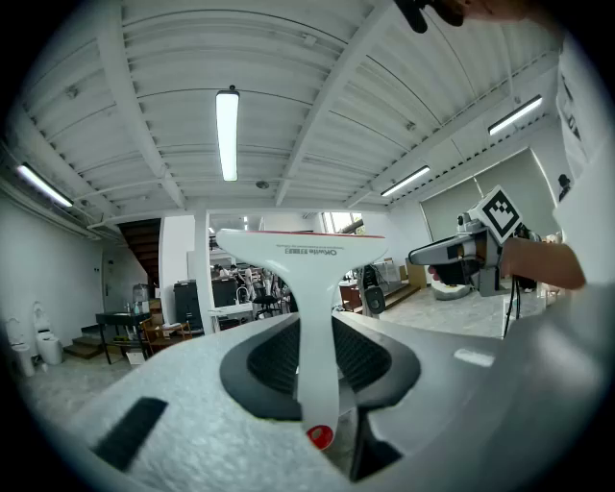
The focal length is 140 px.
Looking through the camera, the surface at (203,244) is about 2.294 metres away.
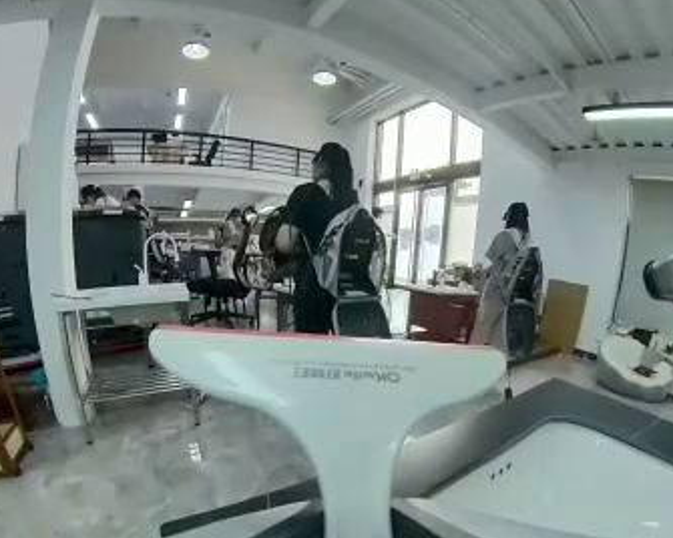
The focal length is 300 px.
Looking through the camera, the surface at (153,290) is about 1.683 metres away.
